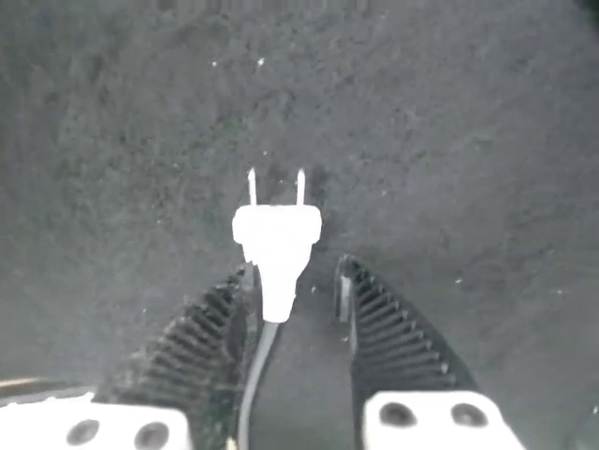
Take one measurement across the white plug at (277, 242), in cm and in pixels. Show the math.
True size ≈ 2.3 cm
Edges: (232, 227), (310, 254)
Size in pixels = √((310 - 232)² + (254 - 227)²) = 83 px
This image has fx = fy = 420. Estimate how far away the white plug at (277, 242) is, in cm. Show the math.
Distance = focal length · true size / size in pixels = 420 · 2.3 / 83 = 11.6 cm
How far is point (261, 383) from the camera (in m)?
0.15
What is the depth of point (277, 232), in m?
0.12
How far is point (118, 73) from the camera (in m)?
0.11
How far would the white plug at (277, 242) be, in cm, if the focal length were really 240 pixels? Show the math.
Distance = focal length · true size / size in pixels = 240 · 2.3 / 83 = 6.7 cm
